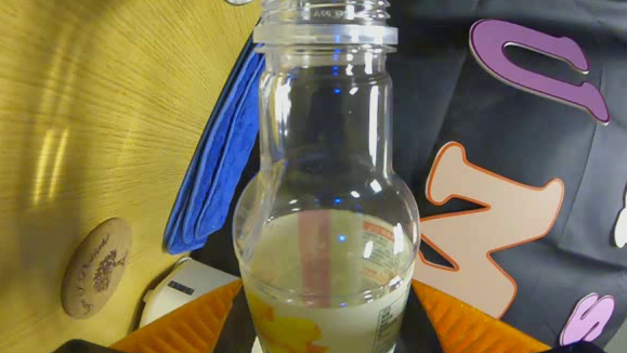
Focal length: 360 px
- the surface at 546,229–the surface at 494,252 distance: 12 cm
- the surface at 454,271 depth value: 50 cm
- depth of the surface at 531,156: 50 cm
